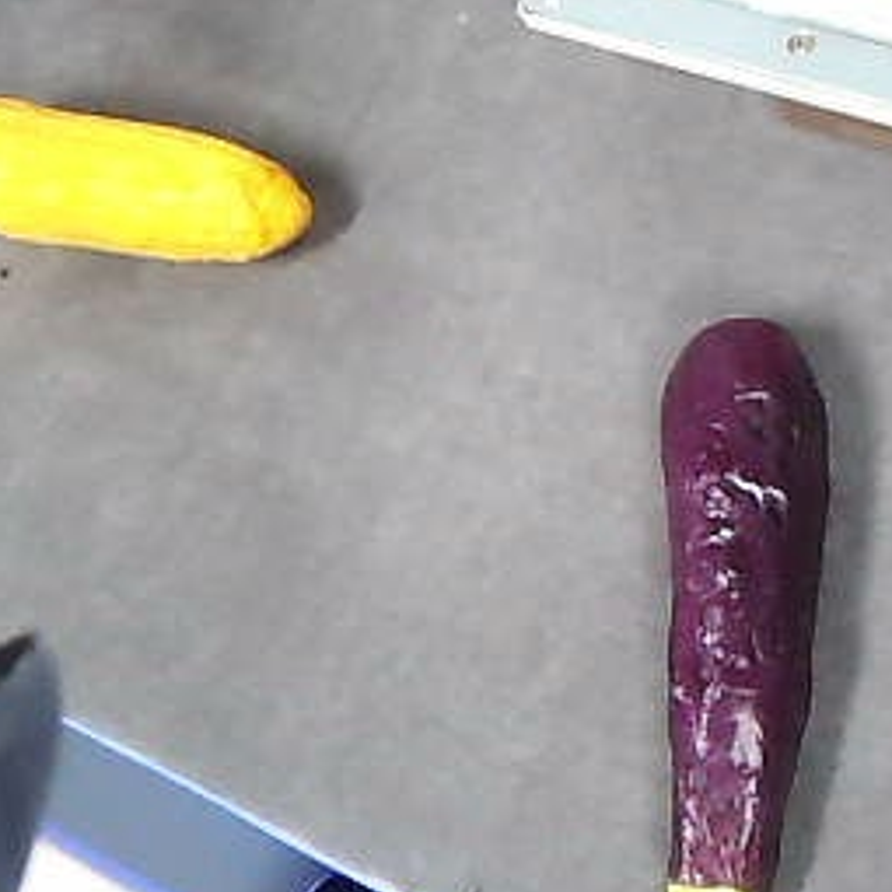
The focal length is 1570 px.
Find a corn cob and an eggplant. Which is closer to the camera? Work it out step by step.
Corn cob: pixel (117, 183), depth ≈ 47.9 cm
Eggplant: pixel (736, 624), depth ≈ 38.7 cm
Comparison: 38.7 < 47.9
Closer to the camera: eggplant
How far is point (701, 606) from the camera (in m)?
0.390
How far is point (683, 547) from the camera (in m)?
0.400
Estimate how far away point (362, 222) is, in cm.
49.8
